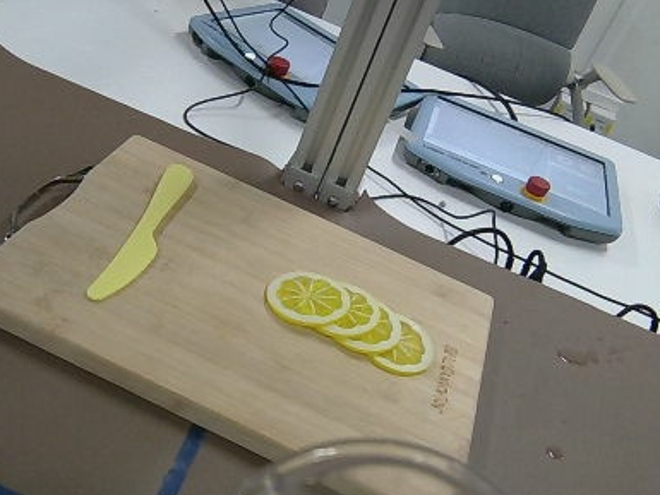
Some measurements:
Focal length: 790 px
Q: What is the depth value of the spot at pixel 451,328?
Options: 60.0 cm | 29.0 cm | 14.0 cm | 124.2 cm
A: 60.0 cm
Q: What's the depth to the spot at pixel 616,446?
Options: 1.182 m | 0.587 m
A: 0.587 m
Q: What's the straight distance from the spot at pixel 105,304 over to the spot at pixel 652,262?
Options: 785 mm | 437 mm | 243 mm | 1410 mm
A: 785 mm
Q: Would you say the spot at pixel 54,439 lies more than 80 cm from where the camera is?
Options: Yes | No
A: No
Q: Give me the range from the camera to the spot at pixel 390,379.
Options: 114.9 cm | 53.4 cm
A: 53.4 cm
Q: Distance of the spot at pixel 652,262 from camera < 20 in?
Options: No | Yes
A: No
